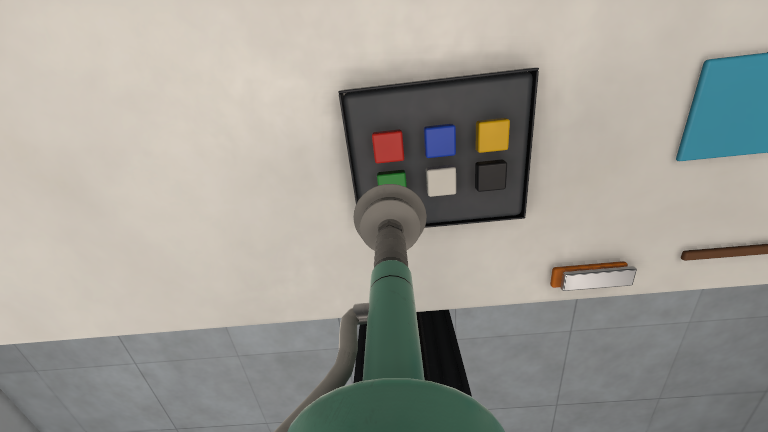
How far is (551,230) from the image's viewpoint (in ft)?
1.485

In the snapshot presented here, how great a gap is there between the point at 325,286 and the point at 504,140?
1.110 ft

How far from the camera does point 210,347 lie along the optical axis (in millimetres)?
1690

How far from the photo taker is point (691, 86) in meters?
0.370

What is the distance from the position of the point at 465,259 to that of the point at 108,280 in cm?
56.8

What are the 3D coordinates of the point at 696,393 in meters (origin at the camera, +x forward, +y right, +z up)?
(1.821, 1.841, -1.046)

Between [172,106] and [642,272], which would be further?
[642,272]

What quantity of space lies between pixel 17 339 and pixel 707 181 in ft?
3.711

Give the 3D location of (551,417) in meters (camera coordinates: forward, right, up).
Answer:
(1.922, 1.041, -1.253)

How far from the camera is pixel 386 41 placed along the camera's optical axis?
0.353 m

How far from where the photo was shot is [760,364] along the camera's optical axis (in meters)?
1.718

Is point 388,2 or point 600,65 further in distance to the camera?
point 600,65

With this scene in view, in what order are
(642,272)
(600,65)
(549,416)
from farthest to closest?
(549,416) → (642,272) → (600,65)

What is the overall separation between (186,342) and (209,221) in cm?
162.1

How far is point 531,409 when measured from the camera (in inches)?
74.45

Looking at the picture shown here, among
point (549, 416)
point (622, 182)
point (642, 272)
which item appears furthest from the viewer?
point (549, 416)

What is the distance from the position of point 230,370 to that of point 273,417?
0.458m

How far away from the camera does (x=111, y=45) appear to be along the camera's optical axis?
356 millimetres

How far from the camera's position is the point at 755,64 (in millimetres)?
353

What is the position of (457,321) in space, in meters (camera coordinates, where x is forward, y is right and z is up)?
(1.601, 0.381, -0.547)

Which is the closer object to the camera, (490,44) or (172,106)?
(490,44)

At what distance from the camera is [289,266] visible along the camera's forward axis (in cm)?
48.2

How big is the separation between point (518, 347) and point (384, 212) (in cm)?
181.7
